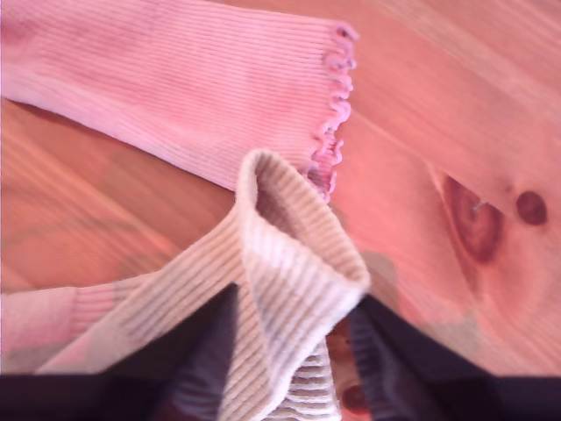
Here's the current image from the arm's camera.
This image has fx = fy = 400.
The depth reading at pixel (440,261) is 16.7 cm.
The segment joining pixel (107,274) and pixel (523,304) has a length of 17.2 cm.
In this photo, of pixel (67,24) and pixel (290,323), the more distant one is pixel (67,24).
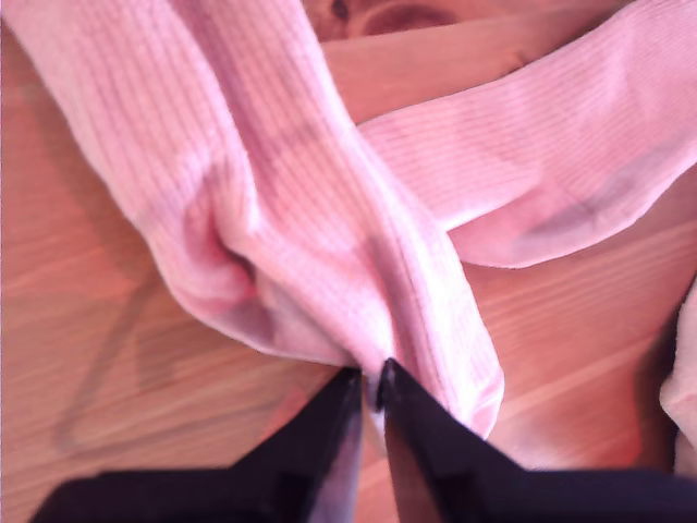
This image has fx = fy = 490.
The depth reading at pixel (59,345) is 12.8 cm.
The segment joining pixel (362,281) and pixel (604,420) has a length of 15.2 cm.
